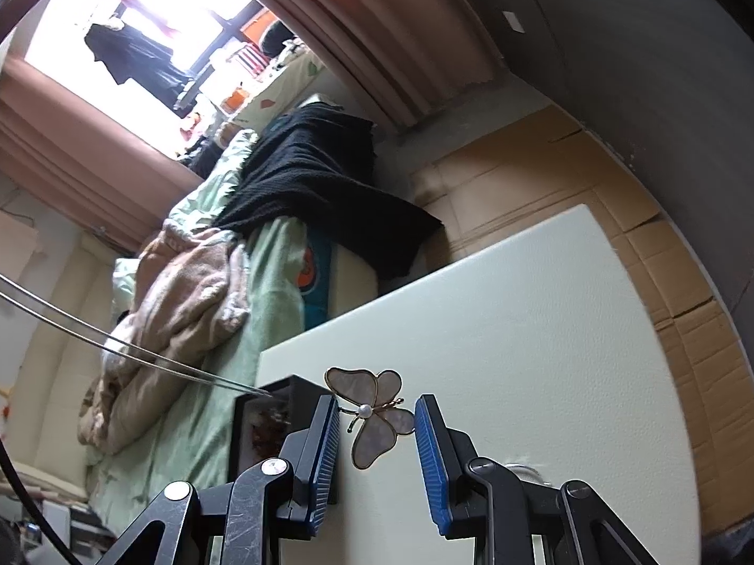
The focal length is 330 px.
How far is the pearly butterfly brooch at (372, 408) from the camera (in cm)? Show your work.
Physical size ≈ 3.5 cm
Edge pixels: (360, 369), (387, 452)
Size in the image = √((387 − 360)² + (452 − 369)²) = 87 px
Distance from the camera = focal length × physical size / size in the image = 330 × 3.5 / 87 = 13.3 cm
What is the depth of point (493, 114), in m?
1.061
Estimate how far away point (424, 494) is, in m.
0.219
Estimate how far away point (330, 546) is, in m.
0.241
